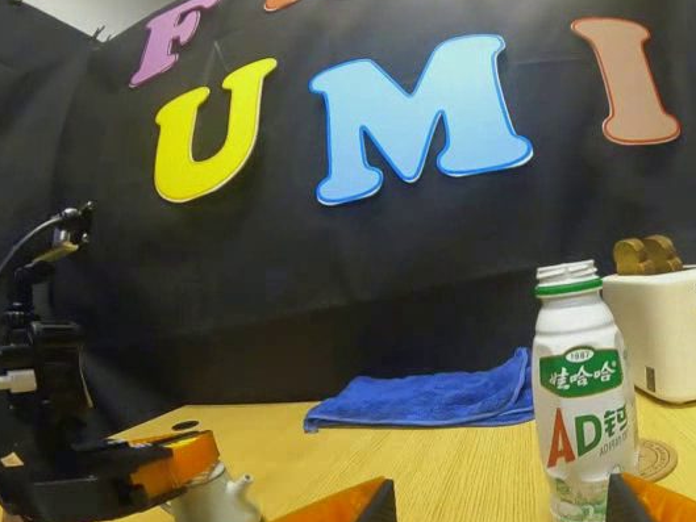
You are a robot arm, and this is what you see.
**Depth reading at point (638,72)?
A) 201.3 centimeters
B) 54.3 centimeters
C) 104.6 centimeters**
B)

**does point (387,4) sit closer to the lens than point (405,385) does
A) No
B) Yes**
A)

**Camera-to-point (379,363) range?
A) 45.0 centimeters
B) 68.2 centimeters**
B)

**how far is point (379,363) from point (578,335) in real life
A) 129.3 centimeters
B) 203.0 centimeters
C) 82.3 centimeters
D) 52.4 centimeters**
D)

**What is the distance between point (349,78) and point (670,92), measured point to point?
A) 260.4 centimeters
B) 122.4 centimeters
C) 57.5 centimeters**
C)

